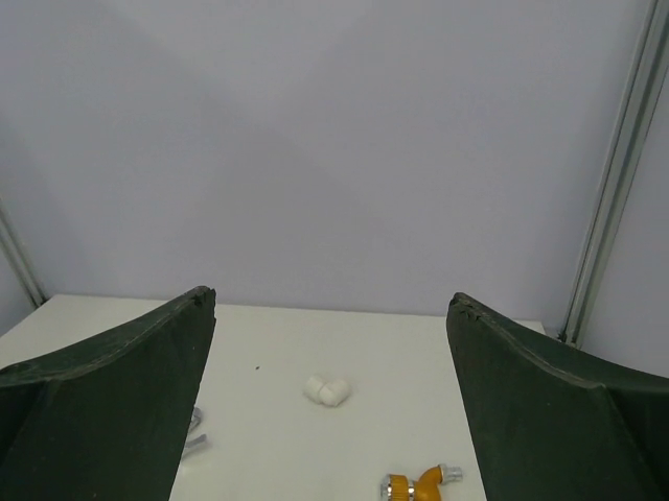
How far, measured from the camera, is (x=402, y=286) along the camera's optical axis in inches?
31.49

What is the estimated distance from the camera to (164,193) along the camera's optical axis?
784 mm

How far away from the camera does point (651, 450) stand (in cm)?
5.6

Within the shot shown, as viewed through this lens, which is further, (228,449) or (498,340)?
(228,449)

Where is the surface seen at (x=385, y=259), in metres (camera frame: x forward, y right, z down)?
(0.775, 0.093, 0.018)

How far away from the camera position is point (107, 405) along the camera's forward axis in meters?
0.08

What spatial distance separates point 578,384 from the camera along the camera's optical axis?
0.07m

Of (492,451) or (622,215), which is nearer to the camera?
(492,451)

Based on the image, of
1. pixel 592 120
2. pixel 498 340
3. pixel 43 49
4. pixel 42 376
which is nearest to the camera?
pixel 42 376

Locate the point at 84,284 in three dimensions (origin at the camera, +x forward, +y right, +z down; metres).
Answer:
(0.946, -0.587, 0.080)

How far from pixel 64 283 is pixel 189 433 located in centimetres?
57.9

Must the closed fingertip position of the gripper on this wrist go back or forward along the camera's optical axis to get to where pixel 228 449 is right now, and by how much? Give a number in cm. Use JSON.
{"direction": "forward", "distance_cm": 43.5}

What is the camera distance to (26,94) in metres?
0.73

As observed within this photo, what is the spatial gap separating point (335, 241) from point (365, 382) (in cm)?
26.0

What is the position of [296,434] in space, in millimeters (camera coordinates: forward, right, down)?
(597, -58, 271)

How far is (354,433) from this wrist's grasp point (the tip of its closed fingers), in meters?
0.51

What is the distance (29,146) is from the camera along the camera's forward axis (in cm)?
78.0

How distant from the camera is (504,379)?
98 millimetres

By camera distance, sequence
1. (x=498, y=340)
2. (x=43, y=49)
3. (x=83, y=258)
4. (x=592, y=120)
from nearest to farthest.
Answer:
(x=498, y=340), (x=592, y=120), (x=43, y=49), (x=83, y=258)

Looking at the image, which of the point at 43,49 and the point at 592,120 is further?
the point at 43,49

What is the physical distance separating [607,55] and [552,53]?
0.07 meters

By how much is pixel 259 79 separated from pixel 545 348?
649 mm

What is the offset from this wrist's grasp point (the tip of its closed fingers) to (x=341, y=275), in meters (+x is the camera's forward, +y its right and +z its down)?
(0.660, 0.013, 0.031)

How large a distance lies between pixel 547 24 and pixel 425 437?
23.39 inches

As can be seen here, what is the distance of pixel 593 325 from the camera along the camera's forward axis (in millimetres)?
698

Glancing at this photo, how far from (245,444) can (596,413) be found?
0.61m

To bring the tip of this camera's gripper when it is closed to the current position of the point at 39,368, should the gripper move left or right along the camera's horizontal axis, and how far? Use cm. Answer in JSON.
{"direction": "left", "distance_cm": 5.2}
